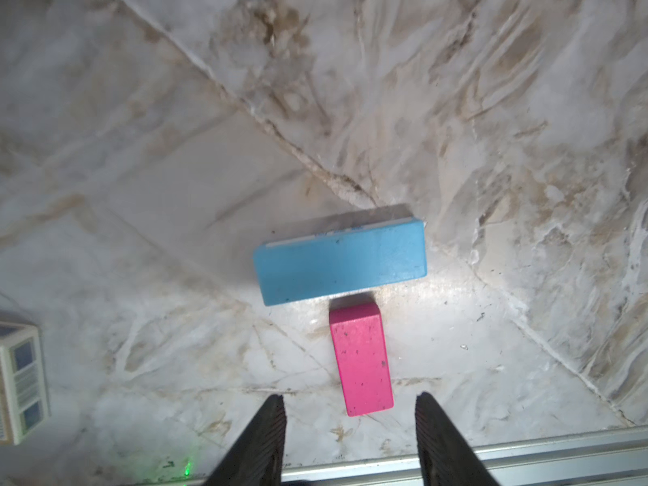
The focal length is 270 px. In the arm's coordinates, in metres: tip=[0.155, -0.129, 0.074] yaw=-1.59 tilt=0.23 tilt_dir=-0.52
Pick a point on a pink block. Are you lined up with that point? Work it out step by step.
Pink block: at (354, 322)
Where the gripper would land: (340, 325)
Gap right in the picture ≈ 0.008 m
Gap up in the picture ≈ 0.001 m
Picture right, in the arm's axes = (cos(yaw), sin(yaw)) = (cos(-1.59), sin(-1.59)) = (-0.019, -1.000)
Picture up, in the arm's axes = (-sin(yaw), cos(yaw)) = (1.000, -0.019)
Move = gap right · picture right + gap up · picture up = 0.008 · (-0.019, -1.000) + 0.001 · (1.000, -0.019) = (0.001, -0.008) m
Goal = tip + move = (0.155, -0.129) + (0.001, -0.008) = (0.156, -0.137) m
Distance to move = √(0.001² + (-0.008)²) = 0.008 m
Lined up (within 0.02 m)? 0.008 < 0.02, so yes
